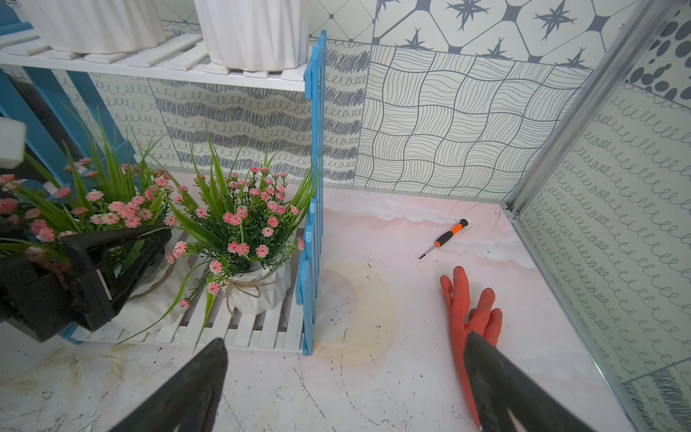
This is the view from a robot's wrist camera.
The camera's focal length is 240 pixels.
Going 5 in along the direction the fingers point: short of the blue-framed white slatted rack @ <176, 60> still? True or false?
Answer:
True
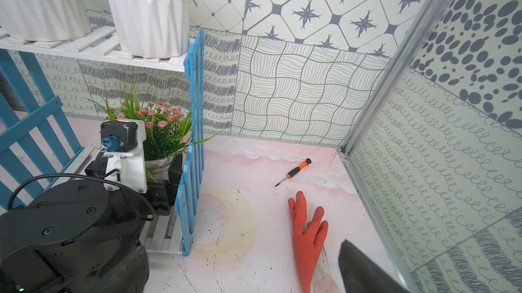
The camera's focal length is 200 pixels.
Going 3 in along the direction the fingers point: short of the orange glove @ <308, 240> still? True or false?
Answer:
True
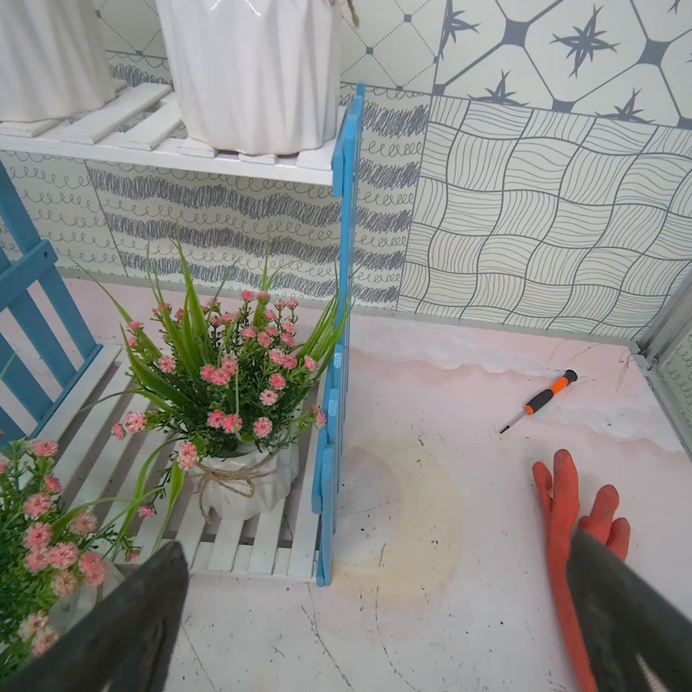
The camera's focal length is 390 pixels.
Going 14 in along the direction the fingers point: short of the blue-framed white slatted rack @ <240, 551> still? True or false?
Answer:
False
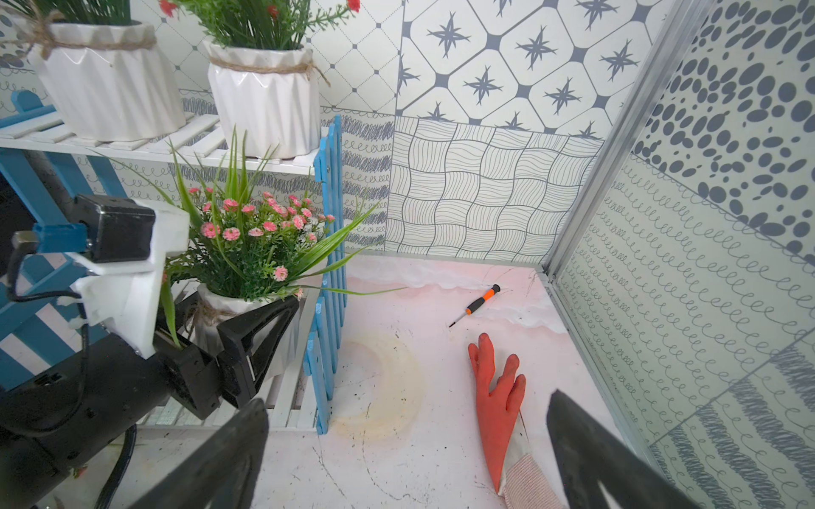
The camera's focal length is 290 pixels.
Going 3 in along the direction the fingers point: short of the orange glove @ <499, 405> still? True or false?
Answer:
True
